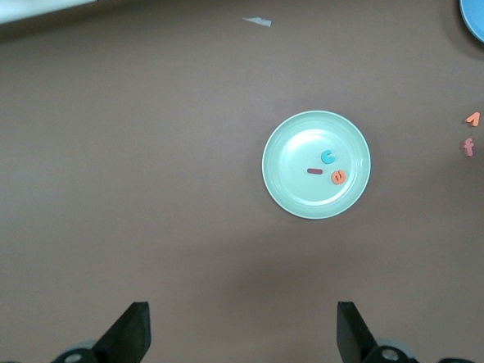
How far does the green plate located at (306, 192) sit to either side of the jaws?
a. 8.8 centimetres left
b. 8.8 centimetres right
Answer: b. 8.8 centimetres right
Seen from my wrist camera, is the green plate above or below my line, and how far?
Answer: 1.6 centimetres up
Is the green plate beyond where the jaws end up after a 100 centimetres advance along their pointing direction?
a. Yes
b. No
Answer: b. No
